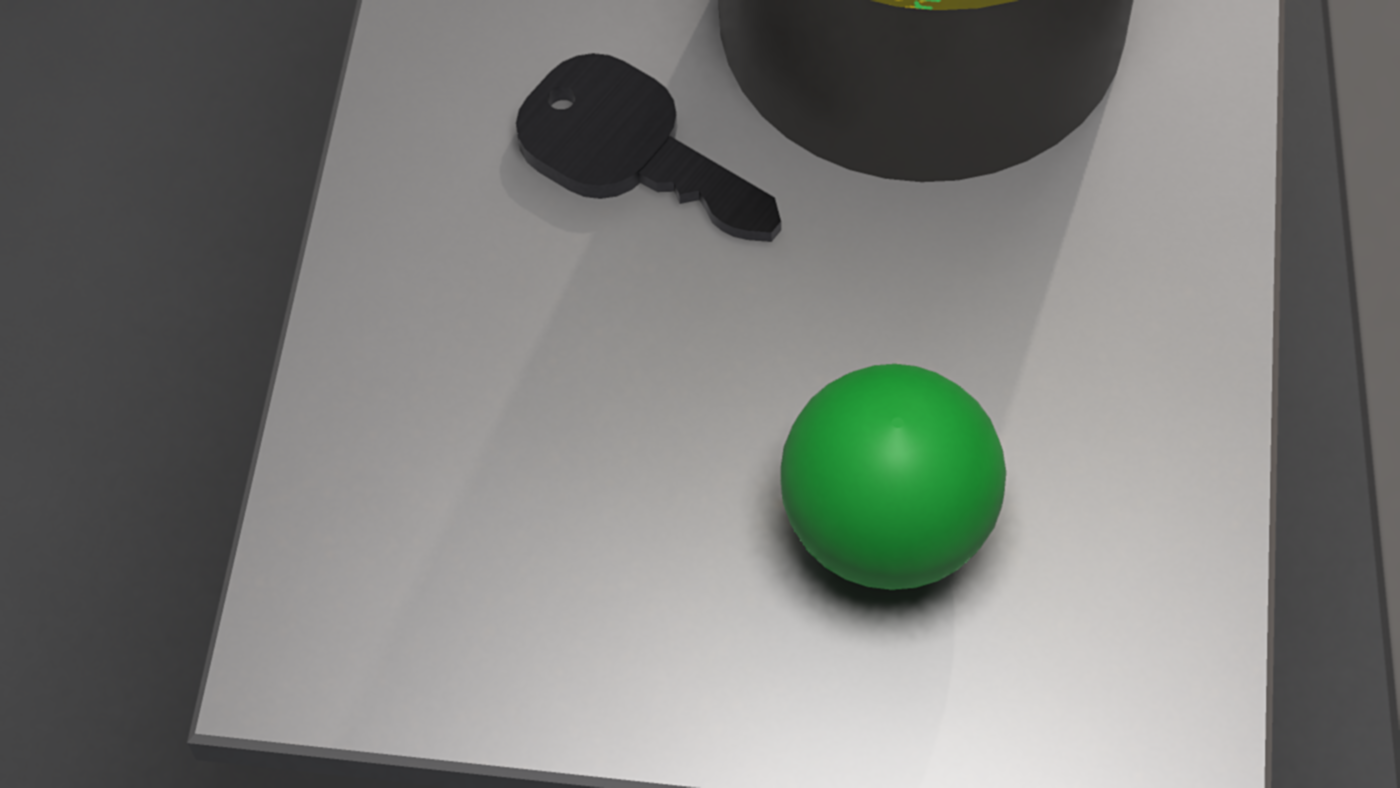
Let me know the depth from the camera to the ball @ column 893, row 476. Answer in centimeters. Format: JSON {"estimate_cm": 32.0}
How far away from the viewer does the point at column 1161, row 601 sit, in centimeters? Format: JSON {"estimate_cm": 34.0}
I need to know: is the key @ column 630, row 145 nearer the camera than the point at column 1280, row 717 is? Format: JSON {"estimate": true}
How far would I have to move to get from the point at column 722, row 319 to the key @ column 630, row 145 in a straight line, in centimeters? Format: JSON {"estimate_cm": 3.0}
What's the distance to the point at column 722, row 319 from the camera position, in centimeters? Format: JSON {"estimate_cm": 36.2}
